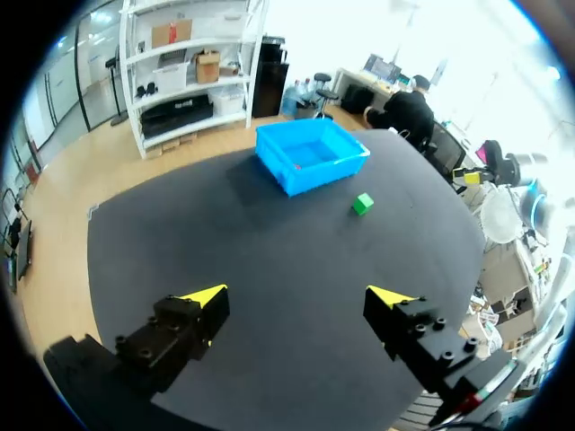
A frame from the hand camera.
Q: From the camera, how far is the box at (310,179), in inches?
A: about 14.3in
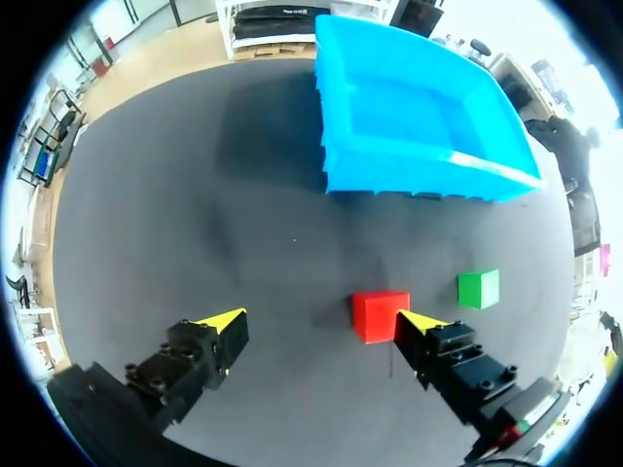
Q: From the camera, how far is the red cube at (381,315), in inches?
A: about 4.5in
